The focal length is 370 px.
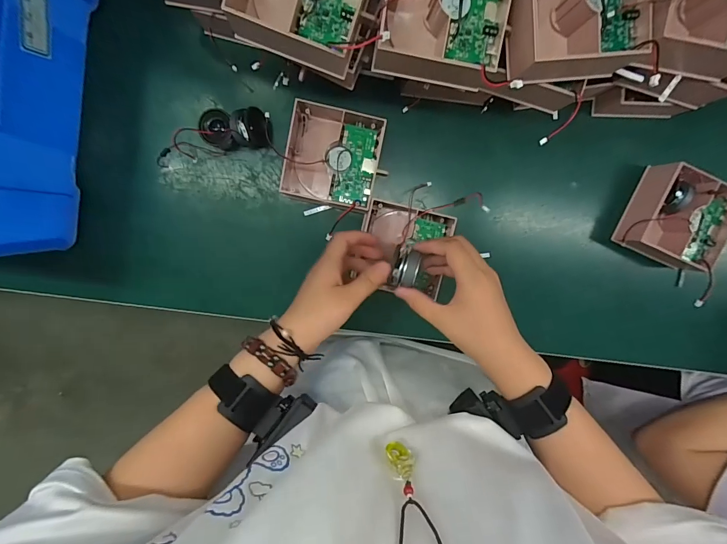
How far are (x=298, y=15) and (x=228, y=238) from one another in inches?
10.06

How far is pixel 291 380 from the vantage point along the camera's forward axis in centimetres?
32.0

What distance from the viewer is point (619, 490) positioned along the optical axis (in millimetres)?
281

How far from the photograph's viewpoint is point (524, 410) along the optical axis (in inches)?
11.83

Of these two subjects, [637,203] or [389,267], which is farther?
[637,203]

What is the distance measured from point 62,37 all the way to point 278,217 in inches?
10.64

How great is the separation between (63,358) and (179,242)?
1112mm

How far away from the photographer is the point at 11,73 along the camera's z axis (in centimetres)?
31.7

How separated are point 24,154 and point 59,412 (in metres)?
1.221

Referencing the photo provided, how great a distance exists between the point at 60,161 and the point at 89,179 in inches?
1.28

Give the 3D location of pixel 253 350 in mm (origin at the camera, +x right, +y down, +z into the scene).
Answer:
(-90, 64, 303)

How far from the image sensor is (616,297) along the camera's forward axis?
0.535 meters

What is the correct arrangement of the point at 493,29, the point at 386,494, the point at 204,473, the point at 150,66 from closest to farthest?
the point at 386,494 < the point at 204,473 < the point at 493,29 < the point at 150,66

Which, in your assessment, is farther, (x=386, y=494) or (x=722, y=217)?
(x=722, y=217)

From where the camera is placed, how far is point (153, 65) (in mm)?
412

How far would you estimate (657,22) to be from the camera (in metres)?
0.308

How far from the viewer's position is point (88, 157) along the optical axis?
0.424 meters

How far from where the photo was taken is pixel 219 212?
0.449 meters

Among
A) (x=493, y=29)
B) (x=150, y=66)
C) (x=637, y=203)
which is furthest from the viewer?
(x=637, y=203)

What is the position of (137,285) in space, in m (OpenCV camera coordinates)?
(-0.269, 0.017, 0.442)

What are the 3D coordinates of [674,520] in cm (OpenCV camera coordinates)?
(21.4, 17.1, 25.6)

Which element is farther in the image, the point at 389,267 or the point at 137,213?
the point at 137,213

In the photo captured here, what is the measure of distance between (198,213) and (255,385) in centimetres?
25.0
